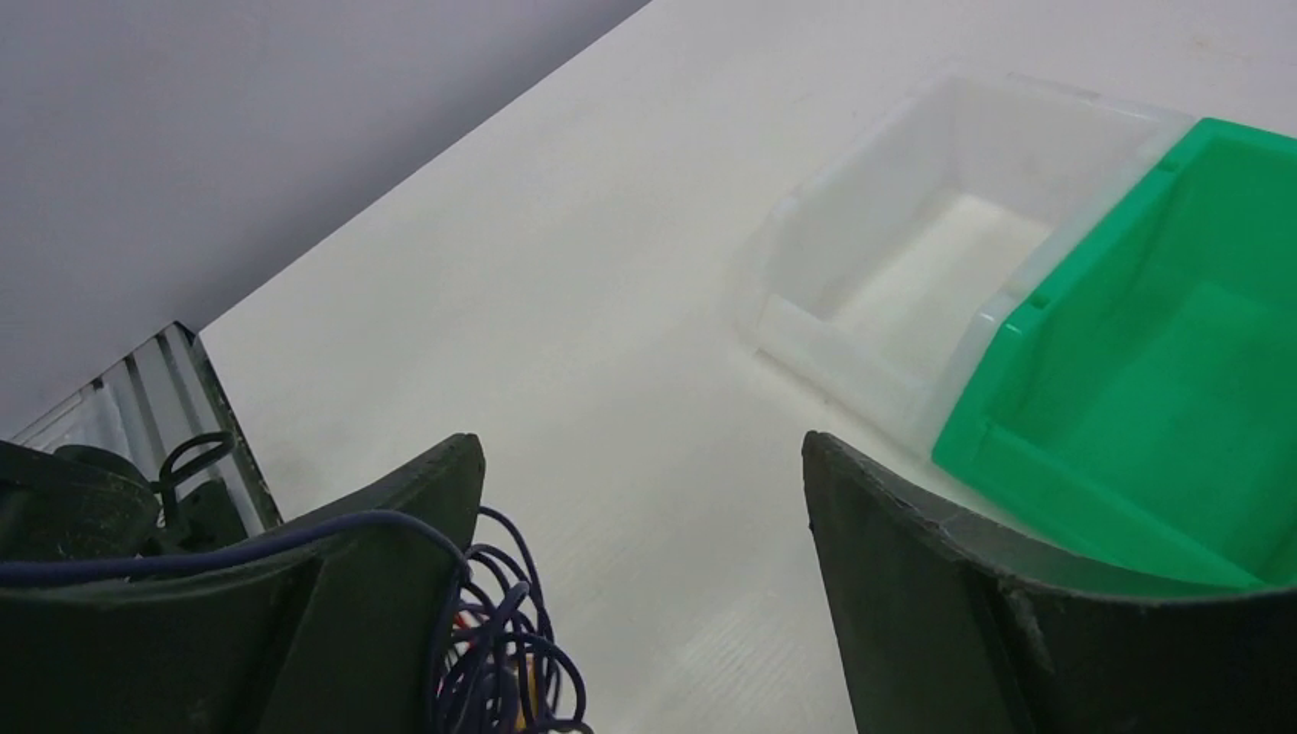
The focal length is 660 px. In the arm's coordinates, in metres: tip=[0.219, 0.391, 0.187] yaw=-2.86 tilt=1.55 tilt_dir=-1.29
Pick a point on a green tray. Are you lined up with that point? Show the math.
Green tray: pixel (1118, 431)
Spot straight below the gripper: (757, 652)
Gap right in the picture ≈ 0.170 m
Gap up in the picture ≈ 0.078 m
Picture right, in the arm's axes = (cos(yaw), sin(yaw)) = (cos(-2.86), sin(-2.86)) = (-0.961, -0.278)
Picture up, in the arm's axes = (-sin(yaw), cos(yaw)) = (0.278, -0.961)
Move = gap right * picture right + gap up * picture up = 0.170 * (-0.961, -0.278) + 0.078 * (0.278, -0.961) = (-0.142, -0.122) m
Goal = tip + move = (0.219, 0.391) + (-0.142, -0.122) = (0.077, 0.269) m
Distance to move = sqrt((-0.142)^2 + (-0.122)^2) = 0.187 m
Lined up (within 0.02 m)? 0.187 >= 0.02, so no
